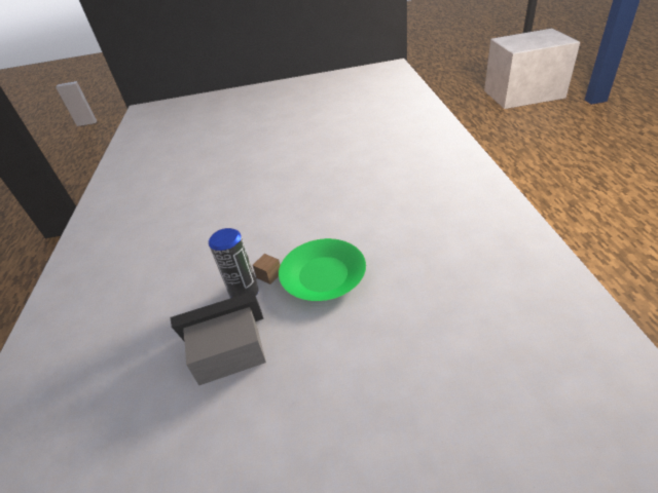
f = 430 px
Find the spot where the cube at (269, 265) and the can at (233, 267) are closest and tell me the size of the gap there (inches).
0.5
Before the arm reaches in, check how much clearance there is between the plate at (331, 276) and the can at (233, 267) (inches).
1.6
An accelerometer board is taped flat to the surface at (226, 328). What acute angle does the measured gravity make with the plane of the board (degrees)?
90
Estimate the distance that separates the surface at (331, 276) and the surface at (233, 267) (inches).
7.0
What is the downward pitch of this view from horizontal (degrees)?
41
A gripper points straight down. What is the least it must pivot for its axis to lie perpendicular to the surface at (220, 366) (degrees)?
90
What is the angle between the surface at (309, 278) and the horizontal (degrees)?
0
